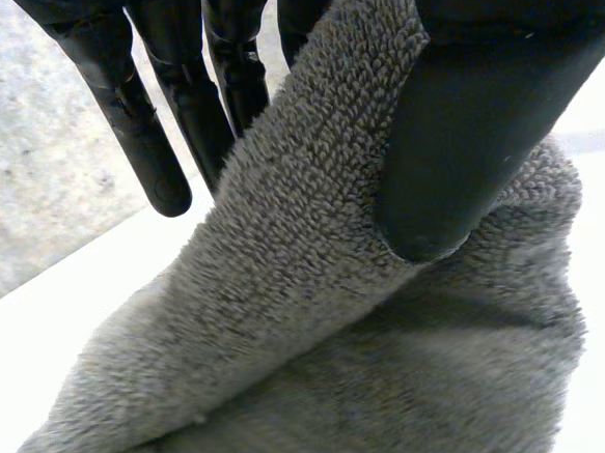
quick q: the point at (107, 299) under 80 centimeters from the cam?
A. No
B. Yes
B.
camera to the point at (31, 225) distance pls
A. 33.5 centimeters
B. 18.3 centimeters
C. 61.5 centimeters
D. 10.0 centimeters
C.
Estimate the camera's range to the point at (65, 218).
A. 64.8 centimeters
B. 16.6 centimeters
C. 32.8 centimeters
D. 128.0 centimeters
A.
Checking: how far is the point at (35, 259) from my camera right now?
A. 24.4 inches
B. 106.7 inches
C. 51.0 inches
A.
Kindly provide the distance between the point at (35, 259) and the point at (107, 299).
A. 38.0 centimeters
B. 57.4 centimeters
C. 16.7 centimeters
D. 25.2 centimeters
D.
